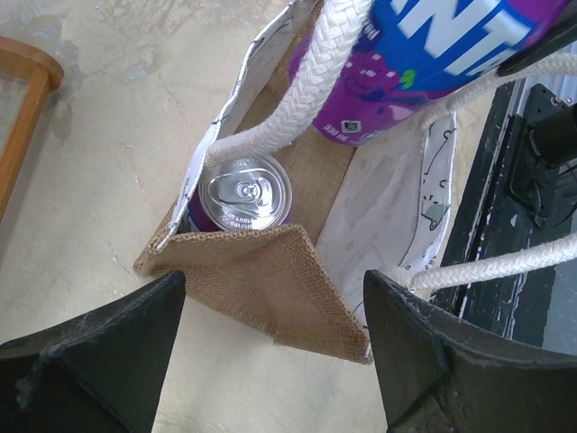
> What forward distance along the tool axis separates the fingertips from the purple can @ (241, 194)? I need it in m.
About 0.063m
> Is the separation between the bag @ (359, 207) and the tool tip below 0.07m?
Nope
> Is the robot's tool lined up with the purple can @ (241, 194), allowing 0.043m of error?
Yep
